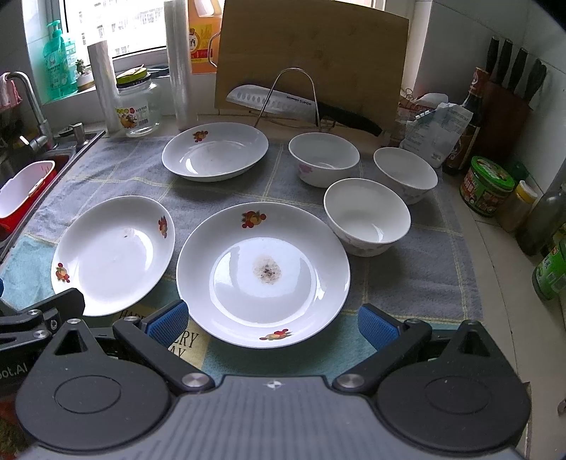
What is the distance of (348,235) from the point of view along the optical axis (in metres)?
0.264

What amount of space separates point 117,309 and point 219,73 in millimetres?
445

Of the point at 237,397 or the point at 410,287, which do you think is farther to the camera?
the point at 410,287

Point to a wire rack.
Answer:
[270, 92]

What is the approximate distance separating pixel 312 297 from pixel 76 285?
0.288 m

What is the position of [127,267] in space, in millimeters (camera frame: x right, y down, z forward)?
(-178, 27, 283)

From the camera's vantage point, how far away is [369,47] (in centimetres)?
35.1

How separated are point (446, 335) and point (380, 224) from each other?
0.896ft

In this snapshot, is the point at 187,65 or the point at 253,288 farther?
the point at 187,65

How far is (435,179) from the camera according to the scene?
1.139ft

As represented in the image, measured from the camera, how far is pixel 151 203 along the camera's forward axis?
315 mm

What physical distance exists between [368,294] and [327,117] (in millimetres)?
327

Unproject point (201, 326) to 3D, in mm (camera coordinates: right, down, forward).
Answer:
(-64, 71, 218)

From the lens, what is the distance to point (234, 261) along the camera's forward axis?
0.296 m

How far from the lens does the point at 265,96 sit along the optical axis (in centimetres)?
43.0

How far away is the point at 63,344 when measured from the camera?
6.1cm

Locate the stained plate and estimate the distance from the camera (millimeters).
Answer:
(263, 272), 289 millimeters

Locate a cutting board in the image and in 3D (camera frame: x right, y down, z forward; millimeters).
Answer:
(311,53), at (70, -349, 378)

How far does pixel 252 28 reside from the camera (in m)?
0.362

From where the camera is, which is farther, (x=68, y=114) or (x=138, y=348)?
(x=68, y=114)
